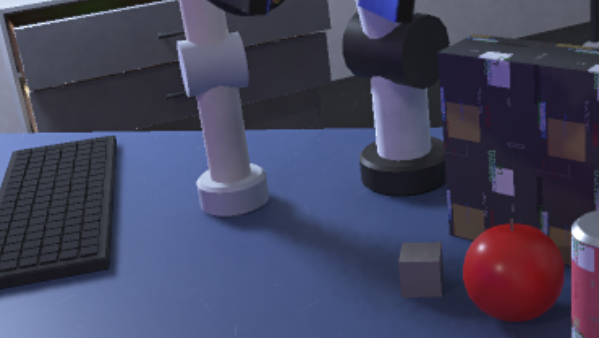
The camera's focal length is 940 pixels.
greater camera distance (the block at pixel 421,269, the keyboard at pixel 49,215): keyboard
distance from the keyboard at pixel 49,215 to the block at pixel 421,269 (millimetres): 438
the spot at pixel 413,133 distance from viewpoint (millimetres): 1000
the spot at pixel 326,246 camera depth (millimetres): 924
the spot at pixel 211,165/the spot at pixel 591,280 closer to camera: spot at pixel 591,280
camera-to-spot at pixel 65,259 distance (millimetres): 936
